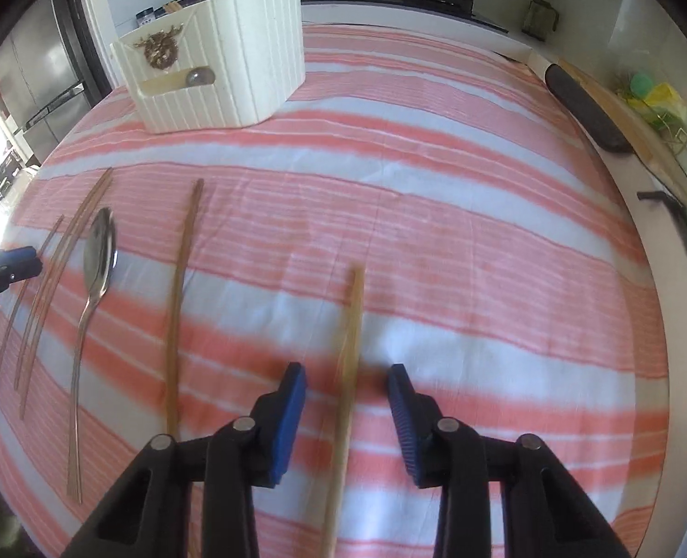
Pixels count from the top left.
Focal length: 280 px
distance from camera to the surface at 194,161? 0.190 m
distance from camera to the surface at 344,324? 0.132 m
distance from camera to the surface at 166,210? 0.168 m
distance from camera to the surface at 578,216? 0.170 m
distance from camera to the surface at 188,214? 0.164 m
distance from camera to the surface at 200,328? 0.130 m
